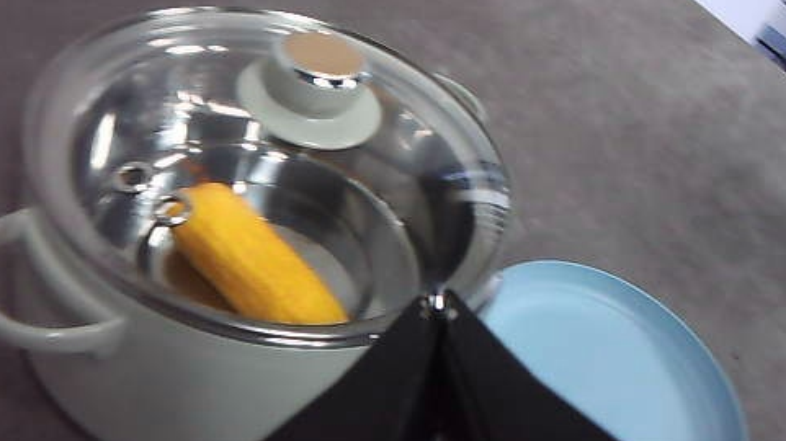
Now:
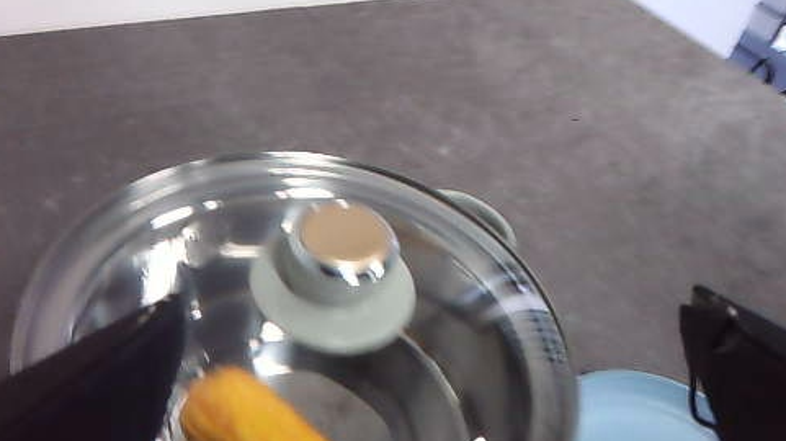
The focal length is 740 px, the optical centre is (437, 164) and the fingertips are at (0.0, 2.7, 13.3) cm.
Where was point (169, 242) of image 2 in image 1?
[177, 75]
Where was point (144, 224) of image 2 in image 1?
[157, 51]
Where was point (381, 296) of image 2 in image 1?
[349, 112]
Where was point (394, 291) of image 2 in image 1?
[361, 111]
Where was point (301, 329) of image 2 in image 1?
[276, 125]
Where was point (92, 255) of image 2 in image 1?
[107, 65]
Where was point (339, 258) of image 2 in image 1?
[314, 69]
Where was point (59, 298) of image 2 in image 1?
[75, 88]
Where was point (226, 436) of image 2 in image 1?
[204, 232]
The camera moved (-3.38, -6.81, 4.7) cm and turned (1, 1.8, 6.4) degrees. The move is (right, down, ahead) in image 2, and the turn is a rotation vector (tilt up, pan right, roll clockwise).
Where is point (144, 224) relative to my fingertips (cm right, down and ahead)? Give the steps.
Match in image 1: (157, 51)
Lens distortion: small
With the camera's turn undone = (157, 51) rotated by (-1, -1.8, -6.4) degrees = (120, 96)
Disparity in y = 96 - 224 = -128 px
Pixels from centre = 96 - 164 = -68 px
Depth = (focal length * move down - pixels from centre * move ahead) / disparity = (740 * (-6.81) - (-68) * 4.7) / (-128) = (-5039.4 - (-319.6)) / (-128) = -4719.8 / (-128) = 36.9 cm
Right of the camera = (x - centre x) * depth / focal length = (144 - 437) * 36.9 / 740 = -14.6 cm
Down from the camera = (y - centre y) * depth / focal length = (224 - 164) * 36.9 / 740 = 3.0 cm
Offset = (right, down, depth) - fingertips = (-14.6, 3.0, 36.9) - (0.0, 2.7, 13.3) = (-14.6, 0.3, 23.6) cm
Is that point where the fingertips would close? no
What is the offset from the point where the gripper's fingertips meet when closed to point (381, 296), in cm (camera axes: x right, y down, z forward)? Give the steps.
Match in image 1: (349, 112)
Lens distortion: small
With the camera's turn undone = (349, 112) rotated by (-1, -1.8, -6.4) degrees = (321, 136)
Disparity in y = 136 - 296 = -160 px
Pixels from centre = 136 - 164 = -28 px
Depth = (focal length * move down - pixels from centre * move ahead) / disparity = (740 * (-6.81) - (-28) * 4.7) / (-160) = (-5039.4 - (-131.6)) / (-160) = -4907.8 / (-160) = 30.7 cm
Right of the camera = (x - centre x) * depth / focal length = (381 - 437) * 30.7 / 740 = -2.3 cm
Down from the camera = (y - centre y) * depth / focal length = (296 - 164) * 30.7 / 740 = 5.5 cm
Offset = (right, down, depth) - fingertips = (-2.3, 5.5, 30.7) - (0.0, 2.7, 13.3) = (-2.3, 2.8, 17.4) cm
Is that point where the fingertips would close? no
